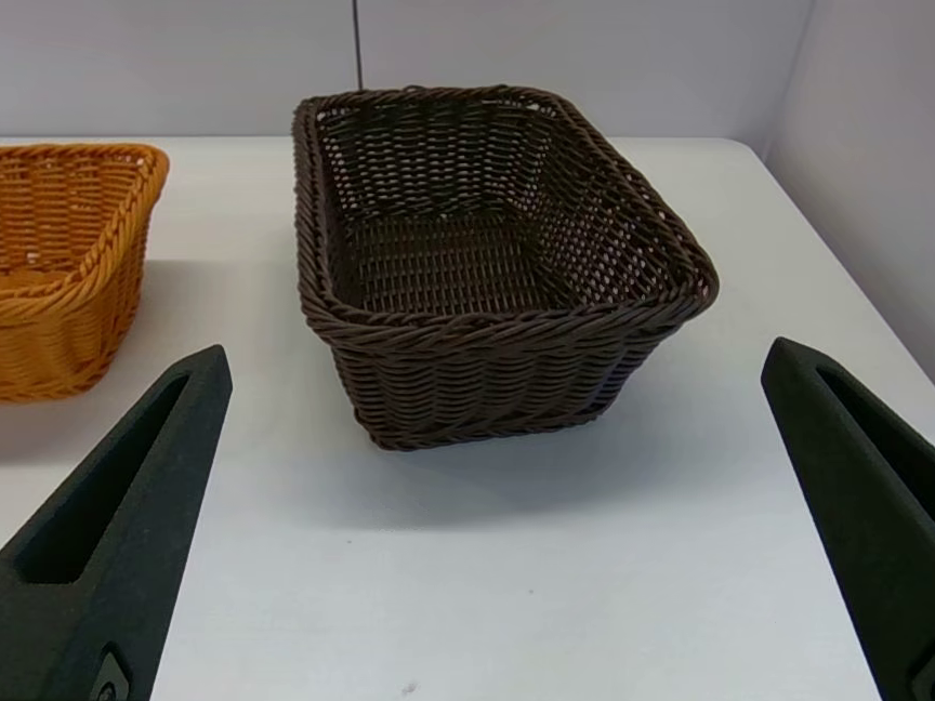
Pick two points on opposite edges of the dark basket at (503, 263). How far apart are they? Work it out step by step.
True size ≈ 19.1 cm
Opposite edges: (299, 282), (687, 229)
Size in pixels = sqrt((687 - 299)^2 + (282 - 229)^2) = 392 px
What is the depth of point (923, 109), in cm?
45.7
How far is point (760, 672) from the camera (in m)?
0.269
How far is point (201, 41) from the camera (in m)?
0.632
